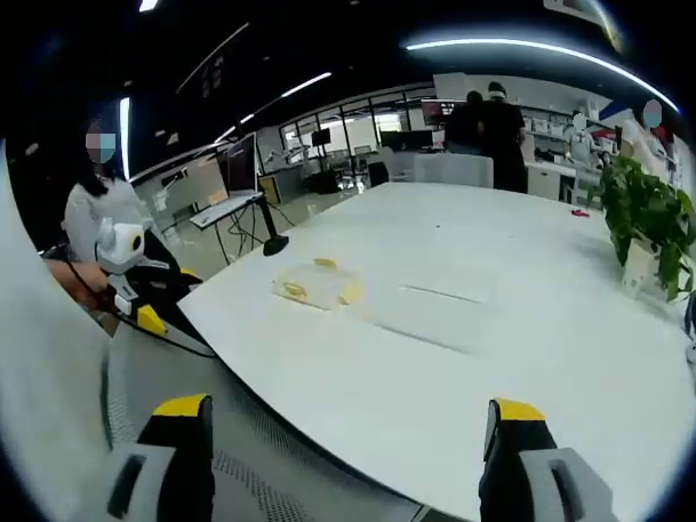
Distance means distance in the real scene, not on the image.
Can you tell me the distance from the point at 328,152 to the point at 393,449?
5861 mm

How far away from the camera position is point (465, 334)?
29.7 centimetres

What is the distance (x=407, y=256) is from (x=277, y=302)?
0.960 feet

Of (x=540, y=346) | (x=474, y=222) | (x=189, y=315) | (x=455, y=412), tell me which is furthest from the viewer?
(x=474, y=222)

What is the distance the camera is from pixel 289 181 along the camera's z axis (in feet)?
16.158

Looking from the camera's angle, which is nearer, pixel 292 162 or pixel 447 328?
pixel 447 328

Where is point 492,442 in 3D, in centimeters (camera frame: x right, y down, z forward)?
(5.6, 6.7, 5.9)

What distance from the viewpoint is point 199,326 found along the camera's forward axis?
1.410ft

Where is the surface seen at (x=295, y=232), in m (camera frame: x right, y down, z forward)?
(-0.178, -0.099, 0.804)

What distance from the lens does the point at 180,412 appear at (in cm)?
6.6

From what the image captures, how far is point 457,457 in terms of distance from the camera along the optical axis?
15.7 centimetres

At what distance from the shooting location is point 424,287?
412mm

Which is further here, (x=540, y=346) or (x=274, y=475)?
(x=540, y=346)

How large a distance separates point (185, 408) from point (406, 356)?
270 mm

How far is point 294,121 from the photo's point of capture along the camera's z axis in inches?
211.54

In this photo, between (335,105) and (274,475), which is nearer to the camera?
(274,475)

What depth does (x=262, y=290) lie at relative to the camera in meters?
0.507

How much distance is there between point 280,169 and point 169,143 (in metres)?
3.122

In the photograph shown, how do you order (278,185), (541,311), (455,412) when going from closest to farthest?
(455,412), (541,311), (278,185)

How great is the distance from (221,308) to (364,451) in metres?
0.424

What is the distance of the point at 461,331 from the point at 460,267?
17.5 cm

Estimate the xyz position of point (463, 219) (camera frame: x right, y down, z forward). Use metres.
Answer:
(0.341, -0.128, 0.651)

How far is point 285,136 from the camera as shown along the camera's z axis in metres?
5.593
